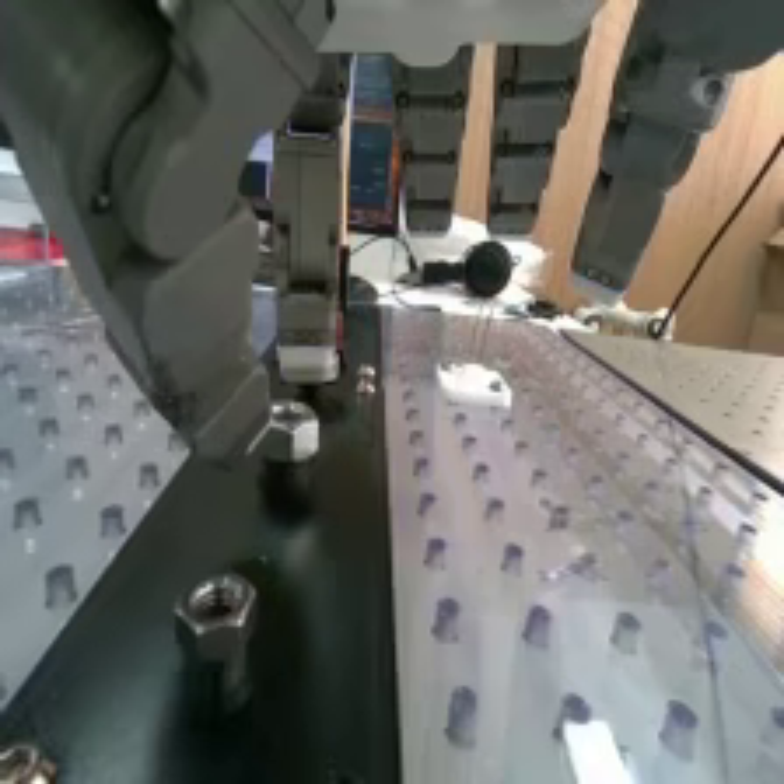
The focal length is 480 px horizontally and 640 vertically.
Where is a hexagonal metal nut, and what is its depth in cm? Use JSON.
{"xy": [215, 621], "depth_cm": 8.2}
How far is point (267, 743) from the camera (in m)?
0.081
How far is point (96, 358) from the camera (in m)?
0.254
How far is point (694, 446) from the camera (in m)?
0.248
